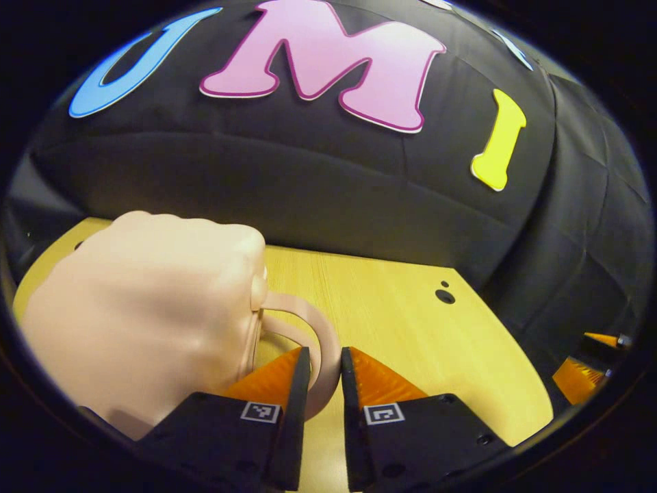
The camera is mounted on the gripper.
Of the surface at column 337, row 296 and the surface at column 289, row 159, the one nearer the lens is the surface at column 289, row 159.
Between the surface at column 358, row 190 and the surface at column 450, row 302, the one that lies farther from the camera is the surface at column 450, row 302.
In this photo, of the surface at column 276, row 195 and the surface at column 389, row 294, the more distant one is the surface at column 389, row 294.
